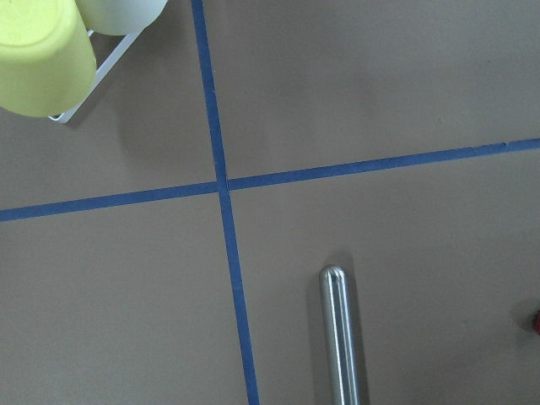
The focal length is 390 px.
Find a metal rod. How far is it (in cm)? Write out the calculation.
Pixel: (332, 278)
Edge pixels: (327, 336), (352, 334)
Span in pixels = √((352 - 327)² + (336 - 334)²) = 25 px
Physical span ≈ 2.3 cm
Distance from the camera = focal length × physical span / span in pixels = 390 × 2.3 / 25 = 35.9 cm
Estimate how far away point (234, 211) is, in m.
0.35
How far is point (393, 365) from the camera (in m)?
0.37
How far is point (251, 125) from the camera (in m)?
0.35
